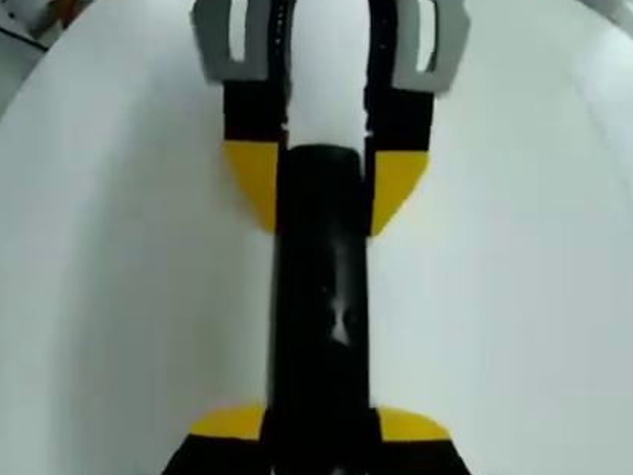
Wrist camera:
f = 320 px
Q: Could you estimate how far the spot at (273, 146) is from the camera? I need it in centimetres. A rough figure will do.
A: The depth is 11 centimetres.
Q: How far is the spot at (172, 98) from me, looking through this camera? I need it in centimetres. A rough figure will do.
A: Maybe 18 centimetres.
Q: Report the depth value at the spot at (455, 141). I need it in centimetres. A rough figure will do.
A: I'd say 18 centimetres.
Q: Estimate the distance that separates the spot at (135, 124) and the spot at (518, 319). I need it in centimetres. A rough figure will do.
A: Somewhere around 25 centimetres.
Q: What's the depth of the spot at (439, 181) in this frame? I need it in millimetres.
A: The camera is 166 millimetres from the spot at (439, 181).
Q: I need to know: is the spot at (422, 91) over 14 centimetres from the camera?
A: nope
